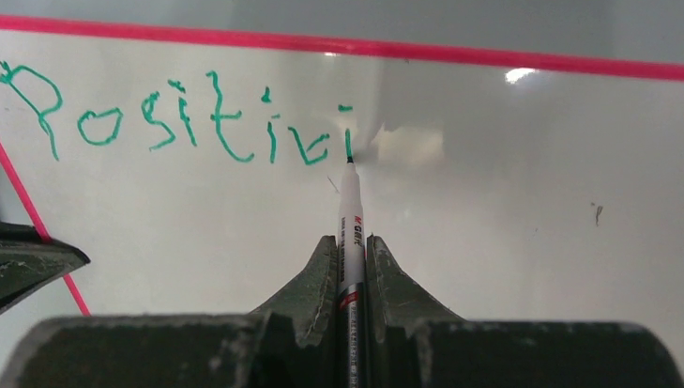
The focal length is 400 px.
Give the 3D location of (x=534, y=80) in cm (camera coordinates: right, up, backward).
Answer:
(7.7, 4.5, -15.8)

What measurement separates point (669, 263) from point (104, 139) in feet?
0.965

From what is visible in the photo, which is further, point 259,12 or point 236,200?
point 259,12

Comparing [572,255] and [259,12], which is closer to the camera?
[572,255]

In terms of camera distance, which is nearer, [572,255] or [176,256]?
[572,255]

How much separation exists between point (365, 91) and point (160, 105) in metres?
0.096

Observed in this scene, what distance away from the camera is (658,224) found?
187 millimetres

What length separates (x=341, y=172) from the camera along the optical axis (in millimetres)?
197

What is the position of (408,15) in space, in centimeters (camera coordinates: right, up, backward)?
(7.0, 18.7, -42.2)

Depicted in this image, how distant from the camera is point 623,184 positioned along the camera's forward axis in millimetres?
178

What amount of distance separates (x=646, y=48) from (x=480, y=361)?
494 mm

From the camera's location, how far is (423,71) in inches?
6.41

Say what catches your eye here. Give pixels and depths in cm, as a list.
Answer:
- green marker (350,201): 14.6 cm

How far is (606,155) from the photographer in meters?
0.172

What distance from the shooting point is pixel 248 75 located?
0.575ft

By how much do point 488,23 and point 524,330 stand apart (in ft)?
1.458

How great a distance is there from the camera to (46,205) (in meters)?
0.238

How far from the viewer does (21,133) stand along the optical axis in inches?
8.29
